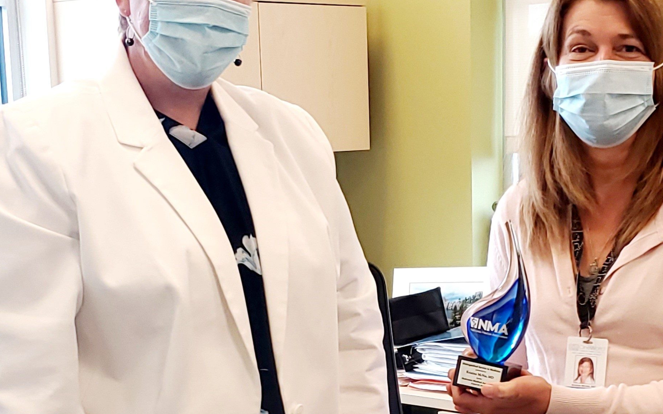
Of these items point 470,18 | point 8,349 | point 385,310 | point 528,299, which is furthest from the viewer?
point 470,18

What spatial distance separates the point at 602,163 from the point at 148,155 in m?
0.74

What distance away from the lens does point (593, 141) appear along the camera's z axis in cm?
164

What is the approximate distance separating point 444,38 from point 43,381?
7.98ft

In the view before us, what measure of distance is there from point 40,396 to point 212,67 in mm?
540

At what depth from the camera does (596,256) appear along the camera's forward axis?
1.57m

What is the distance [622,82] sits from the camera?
1564mm

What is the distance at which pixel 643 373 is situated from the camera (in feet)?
4.88

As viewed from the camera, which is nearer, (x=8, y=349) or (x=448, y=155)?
(x=8, y=349)

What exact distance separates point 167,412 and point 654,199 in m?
0.78

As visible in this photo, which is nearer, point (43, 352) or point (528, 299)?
point (43, 352)

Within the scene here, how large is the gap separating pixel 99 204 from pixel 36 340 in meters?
0.19

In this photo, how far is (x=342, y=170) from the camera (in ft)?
12.7

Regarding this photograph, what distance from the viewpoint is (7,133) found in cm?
137

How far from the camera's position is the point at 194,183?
1.45 m

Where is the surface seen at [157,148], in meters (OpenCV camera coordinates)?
(-0.24, -0.08, 1.44)

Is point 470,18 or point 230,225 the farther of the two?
point 470,18

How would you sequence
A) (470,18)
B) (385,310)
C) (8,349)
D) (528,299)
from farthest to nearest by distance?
1. (470,18)
2. (385,310)
3. (528,299)
4. (8,349)

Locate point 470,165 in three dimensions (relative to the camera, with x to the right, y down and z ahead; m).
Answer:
(0.48, -0.14, 3.46)

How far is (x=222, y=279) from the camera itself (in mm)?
1388

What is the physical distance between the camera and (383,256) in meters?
3.77

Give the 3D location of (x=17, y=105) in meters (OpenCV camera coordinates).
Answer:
(-0.42, -0.14, 1.40)

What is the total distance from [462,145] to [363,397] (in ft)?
6.47
